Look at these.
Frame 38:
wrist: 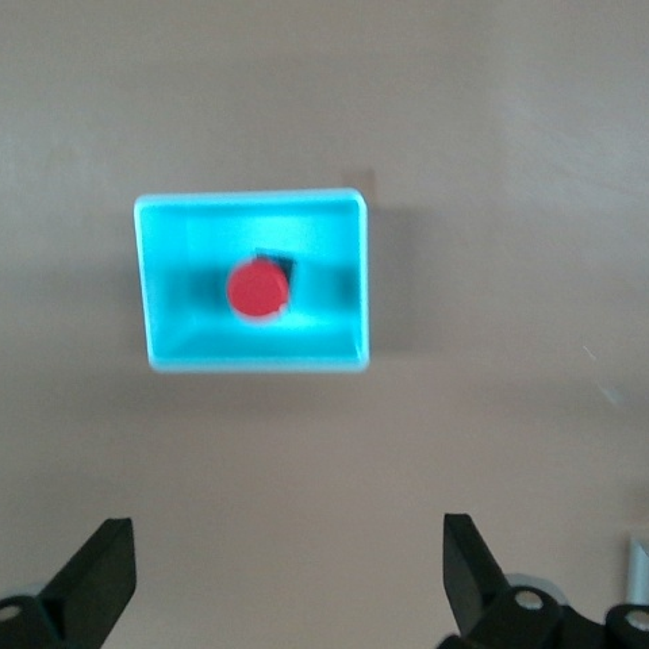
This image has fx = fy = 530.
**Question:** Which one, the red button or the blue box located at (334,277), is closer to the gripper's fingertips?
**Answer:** red button

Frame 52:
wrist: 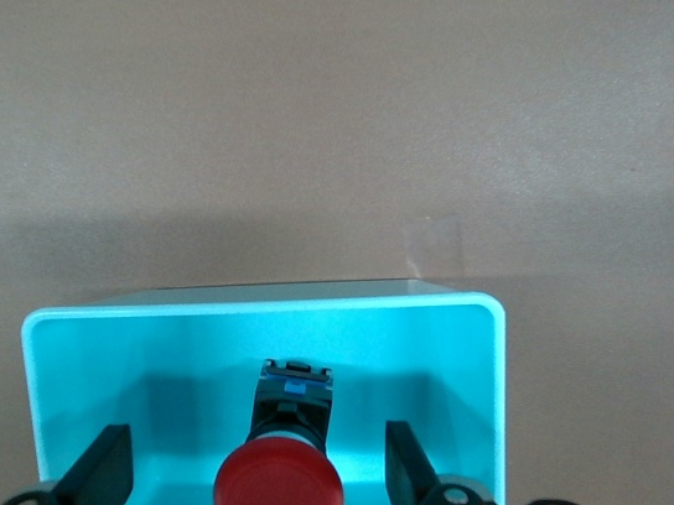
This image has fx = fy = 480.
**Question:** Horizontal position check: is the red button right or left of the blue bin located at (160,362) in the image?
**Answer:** right

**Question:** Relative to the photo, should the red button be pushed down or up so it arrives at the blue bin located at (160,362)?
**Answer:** up

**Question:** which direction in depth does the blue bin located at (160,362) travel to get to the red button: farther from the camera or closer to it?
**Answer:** closer

